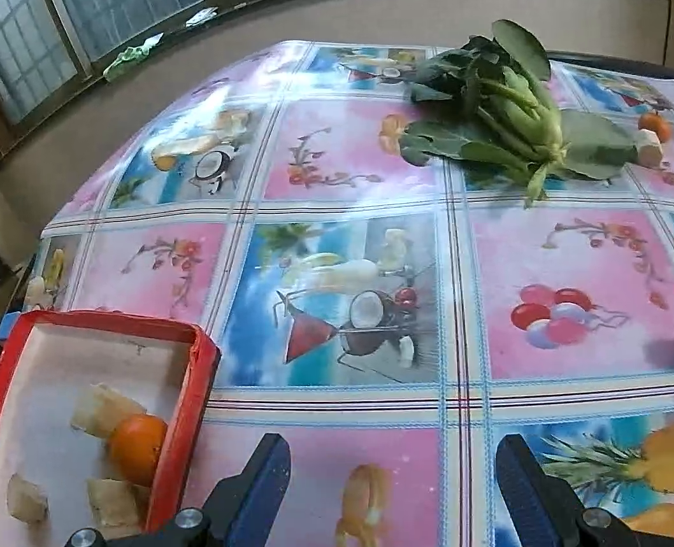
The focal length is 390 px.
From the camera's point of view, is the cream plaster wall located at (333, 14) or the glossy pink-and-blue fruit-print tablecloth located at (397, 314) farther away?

The cream plaster wall

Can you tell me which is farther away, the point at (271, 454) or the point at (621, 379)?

The point at (621, 379)

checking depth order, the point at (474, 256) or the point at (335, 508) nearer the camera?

The point at (335, 508)

